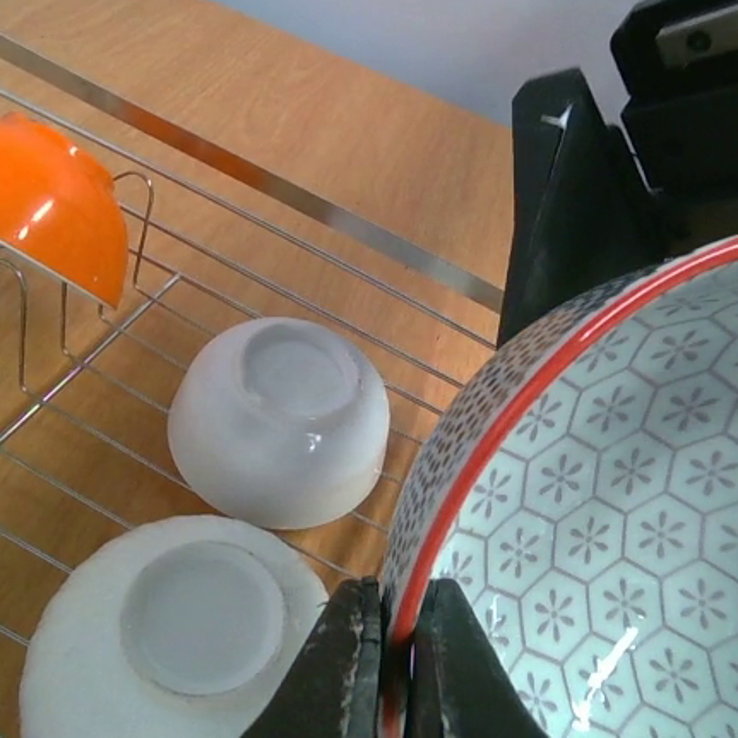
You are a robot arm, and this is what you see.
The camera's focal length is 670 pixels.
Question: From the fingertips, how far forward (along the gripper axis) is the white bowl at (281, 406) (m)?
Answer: about 0.19 m

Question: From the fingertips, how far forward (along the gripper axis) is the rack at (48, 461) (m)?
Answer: about 0.21 m

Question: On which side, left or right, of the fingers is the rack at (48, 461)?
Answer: left

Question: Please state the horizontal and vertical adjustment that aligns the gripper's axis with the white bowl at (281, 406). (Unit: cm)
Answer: 5 cm to the left and 7 cm down

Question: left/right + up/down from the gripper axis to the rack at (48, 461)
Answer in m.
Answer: 0.17 m to the left and 0.11 m down

